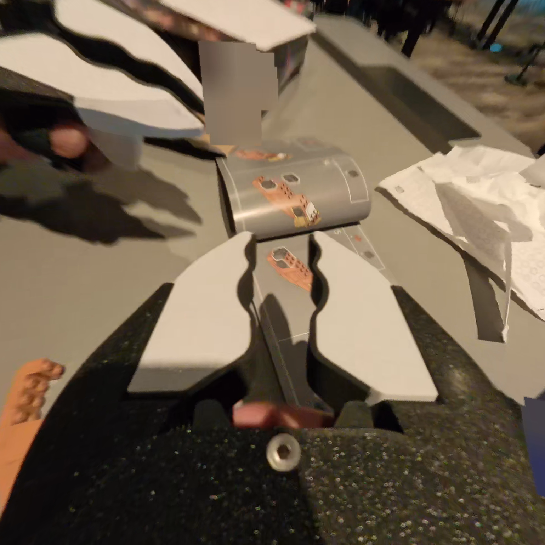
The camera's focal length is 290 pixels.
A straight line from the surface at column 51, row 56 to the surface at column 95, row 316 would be 0.149 m long.
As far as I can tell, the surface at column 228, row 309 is 0.085 m from the camera.
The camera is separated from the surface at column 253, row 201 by 0.229 m.
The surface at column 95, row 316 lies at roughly 0.202 m from the camera.
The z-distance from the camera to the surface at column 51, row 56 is 0.129 m.
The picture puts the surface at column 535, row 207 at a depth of 0.251 m.
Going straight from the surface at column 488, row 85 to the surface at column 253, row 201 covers 3.882 m.
